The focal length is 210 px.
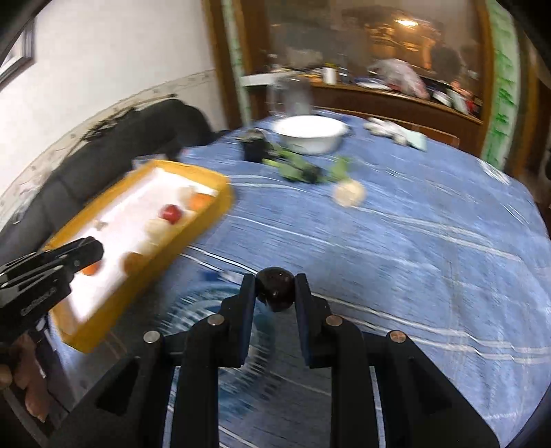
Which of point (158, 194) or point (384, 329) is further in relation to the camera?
point (158, 194)

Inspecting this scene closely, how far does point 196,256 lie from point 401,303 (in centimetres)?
23.6

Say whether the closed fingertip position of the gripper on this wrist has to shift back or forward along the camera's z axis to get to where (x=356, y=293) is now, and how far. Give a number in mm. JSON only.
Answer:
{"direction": "forward", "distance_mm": 61}

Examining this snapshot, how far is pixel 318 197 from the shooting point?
29.6cm

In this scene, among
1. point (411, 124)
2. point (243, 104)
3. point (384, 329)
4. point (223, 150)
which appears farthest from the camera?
point (243, 104)

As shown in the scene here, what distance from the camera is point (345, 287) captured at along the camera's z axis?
0.644ft

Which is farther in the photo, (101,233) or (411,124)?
(411,124)

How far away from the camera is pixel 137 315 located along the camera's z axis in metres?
0.189

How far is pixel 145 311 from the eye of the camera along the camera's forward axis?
19.3 cm

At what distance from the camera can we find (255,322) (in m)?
0.181

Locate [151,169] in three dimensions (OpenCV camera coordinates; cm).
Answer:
(-25.2, -12.0, 37.6)

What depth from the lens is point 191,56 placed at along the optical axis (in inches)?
41.25

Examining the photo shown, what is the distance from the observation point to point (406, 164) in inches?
13.93

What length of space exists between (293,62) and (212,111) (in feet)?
2.357

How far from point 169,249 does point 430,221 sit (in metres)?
0.338

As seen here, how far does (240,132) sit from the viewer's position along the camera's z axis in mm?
533

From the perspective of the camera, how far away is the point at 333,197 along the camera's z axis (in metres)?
0.290

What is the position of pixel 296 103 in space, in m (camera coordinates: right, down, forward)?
(0.057, -0.303, 0.453)

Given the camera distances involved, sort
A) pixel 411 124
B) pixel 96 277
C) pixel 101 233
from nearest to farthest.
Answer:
pixel 96 277 → pixel 101 233 → pixel 411 124

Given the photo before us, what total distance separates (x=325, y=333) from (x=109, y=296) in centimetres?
21.2

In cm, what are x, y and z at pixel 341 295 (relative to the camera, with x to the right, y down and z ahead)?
(6.6, 6.6, 19.0)

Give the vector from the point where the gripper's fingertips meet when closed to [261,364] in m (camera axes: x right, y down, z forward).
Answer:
(-0.010, 0.078, 0.023)

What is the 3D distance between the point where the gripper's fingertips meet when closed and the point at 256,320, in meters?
0.074

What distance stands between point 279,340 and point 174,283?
0.135 m

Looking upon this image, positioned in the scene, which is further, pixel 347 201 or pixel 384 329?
pixel 347 201

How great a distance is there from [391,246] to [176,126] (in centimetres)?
119.5

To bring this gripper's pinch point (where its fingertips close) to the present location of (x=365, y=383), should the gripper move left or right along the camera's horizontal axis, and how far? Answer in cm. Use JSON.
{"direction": "right", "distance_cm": 2.5}
